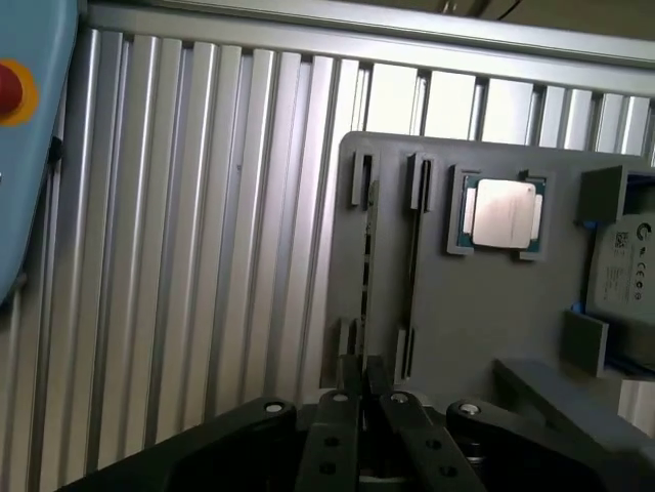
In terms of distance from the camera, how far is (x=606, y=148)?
0.895ft

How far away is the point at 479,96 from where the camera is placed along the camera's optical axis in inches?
10.79

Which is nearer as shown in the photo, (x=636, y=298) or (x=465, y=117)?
(x=636, y=298)

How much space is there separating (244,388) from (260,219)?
11.8 cm

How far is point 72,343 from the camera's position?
0.907 ft

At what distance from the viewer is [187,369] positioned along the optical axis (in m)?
0.278

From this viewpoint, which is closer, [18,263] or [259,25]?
[18,263]

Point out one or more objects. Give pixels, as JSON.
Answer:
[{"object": "ram", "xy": [368, 246]}]

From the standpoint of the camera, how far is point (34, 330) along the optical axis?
0.904 ft

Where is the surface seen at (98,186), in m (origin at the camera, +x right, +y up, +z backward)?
(-0.155, 0.044, -0.272)

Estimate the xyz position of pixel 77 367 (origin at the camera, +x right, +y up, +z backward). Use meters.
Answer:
(-0.173, -0.081, -0.277)

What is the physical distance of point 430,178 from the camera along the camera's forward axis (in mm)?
243

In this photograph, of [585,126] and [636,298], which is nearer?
[636,298]

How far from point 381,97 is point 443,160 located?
0.059 metres

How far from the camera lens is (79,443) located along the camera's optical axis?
279 millimetres

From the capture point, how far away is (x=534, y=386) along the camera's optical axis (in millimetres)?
224

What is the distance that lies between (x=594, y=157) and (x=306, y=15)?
0.213 metres

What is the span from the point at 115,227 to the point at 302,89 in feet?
0.520
